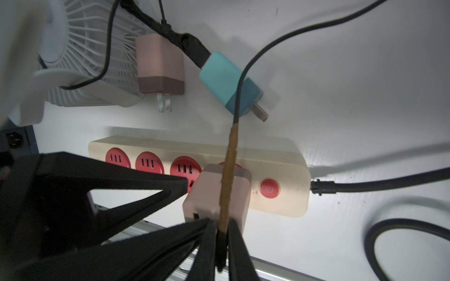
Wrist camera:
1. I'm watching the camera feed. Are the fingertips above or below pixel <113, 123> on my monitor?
below
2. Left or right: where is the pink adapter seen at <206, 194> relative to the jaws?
left
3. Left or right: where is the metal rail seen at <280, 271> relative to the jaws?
right
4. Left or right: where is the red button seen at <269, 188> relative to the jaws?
right
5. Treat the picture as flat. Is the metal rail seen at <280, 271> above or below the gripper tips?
below
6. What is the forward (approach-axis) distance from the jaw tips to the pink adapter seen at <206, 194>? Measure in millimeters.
15 millimeters
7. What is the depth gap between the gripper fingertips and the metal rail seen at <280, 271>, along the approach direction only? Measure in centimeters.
3.8 centimeters
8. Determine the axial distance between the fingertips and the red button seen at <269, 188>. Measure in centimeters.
4.2 centimeters
